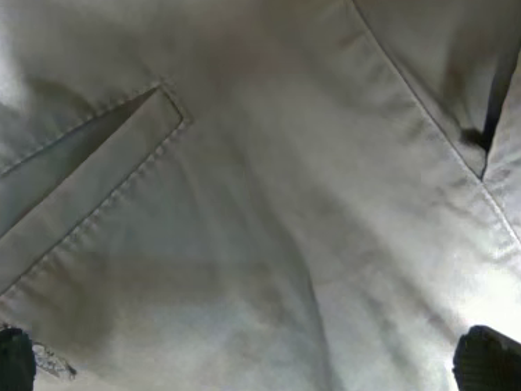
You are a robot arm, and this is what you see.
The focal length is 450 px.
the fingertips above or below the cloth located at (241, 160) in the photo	below
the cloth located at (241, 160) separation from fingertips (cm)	7.1
